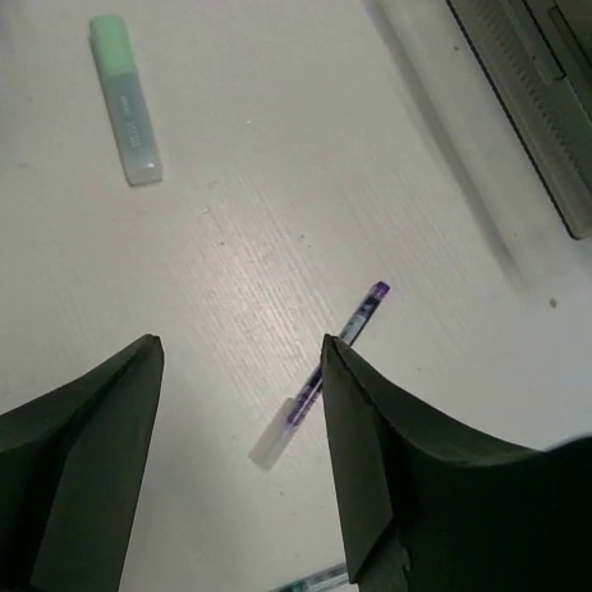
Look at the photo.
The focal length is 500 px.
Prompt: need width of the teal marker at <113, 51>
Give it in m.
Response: 0.024 meters

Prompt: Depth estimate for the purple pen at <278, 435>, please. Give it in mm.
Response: 313 millimeters

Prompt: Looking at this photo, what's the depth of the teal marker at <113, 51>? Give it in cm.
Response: 33.2 centimeters

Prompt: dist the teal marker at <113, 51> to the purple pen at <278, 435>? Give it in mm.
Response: 274 millimeters

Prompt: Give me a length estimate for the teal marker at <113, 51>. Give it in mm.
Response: 119 millimeters

